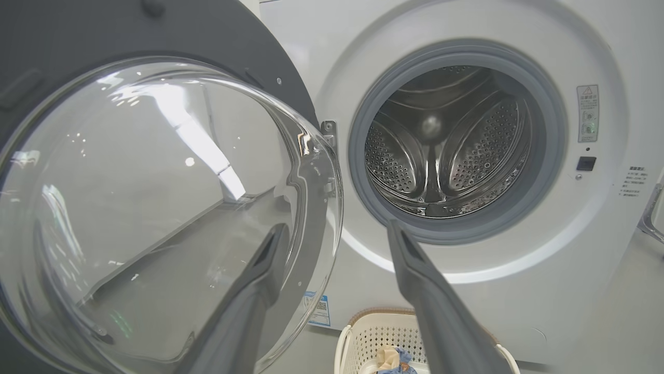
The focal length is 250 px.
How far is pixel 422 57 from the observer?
36.6 cm

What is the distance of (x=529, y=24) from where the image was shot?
31.8 centimetres

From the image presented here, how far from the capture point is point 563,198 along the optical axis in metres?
0.406

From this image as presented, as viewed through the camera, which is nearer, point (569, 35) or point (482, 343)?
point (482, 343)

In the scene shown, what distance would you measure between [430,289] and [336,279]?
0.515 m

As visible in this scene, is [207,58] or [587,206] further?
[587,206]

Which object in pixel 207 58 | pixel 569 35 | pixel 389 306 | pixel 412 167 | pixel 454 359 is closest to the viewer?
pixel 454 359

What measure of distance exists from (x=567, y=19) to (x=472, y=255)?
0.383 meters

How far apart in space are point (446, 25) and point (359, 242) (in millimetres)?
397

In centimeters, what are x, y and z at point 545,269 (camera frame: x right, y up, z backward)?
(37.8, -12.3, -44.0)

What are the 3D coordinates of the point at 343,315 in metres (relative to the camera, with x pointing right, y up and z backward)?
(0.029, -0.279, -0.616)

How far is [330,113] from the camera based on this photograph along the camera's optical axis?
0.443 meters

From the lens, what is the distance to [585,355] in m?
0.572

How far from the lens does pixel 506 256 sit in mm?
467

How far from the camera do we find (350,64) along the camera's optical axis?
0.392m

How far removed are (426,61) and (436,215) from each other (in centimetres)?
27.8

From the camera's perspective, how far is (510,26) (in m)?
0.325

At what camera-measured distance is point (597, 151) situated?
1.199 ft

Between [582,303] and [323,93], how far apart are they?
599mm

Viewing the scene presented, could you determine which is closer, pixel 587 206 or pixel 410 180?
pixel 587 206

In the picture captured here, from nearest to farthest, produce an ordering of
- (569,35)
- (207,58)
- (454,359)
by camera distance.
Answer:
(454,359)
(207,58)
(569,35)

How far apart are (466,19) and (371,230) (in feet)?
1.228

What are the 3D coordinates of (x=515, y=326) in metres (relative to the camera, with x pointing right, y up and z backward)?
(0.372, -0.255, -0.504)
